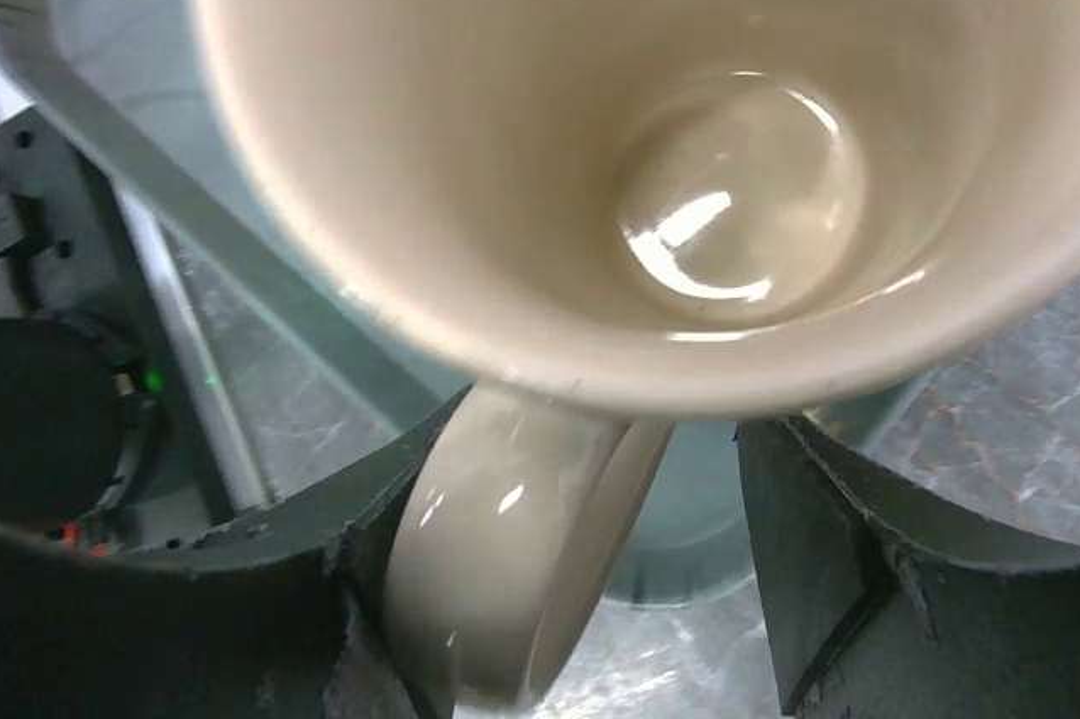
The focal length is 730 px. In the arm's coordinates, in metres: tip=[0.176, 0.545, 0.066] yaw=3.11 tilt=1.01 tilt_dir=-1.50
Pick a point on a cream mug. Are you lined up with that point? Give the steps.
Cream mug: at (693, 156)
Going straight down, the gripper lands at: (614, 397)
Offset right in the picture ≈ 0.015 m
Offset up in the picture ≈ 0.058 m
Picture right, in the arm's axes = (cos(yaw), sin(yaw)) = (cos(3.11), sin(3.11)) = (-1.000, 0.032)
Picture up, in the arm's axes = (-sin(yaw), cos(yaw)) = (-0.032, -1.000)
Move = offset right · picture right + offset up · picture up = 0.015 · (-1.000, 0.032) + 0.058 · (-0.032, -1.000) = (-0.017, -0.058) m
Goal = tip + move = (0.176, 0.545) + (-0.017, -0.058) = (0.159, 0.487) m
Distance to move = √((-0.017)² + (-0.058)²) = 0.060 m
Lined up (within 0.02 m)? 0.060 ≥ 0.02, so no
